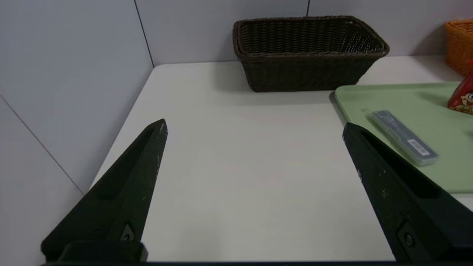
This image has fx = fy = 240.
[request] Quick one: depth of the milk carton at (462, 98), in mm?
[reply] 435 millimetres
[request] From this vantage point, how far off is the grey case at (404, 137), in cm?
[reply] 38 centimetres
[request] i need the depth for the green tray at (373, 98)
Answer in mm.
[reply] 489 millimetres
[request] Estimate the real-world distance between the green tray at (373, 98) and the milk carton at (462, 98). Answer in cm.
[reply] 14 centimetres
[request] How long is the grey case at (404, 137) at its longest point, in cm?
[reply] 12 centimetres
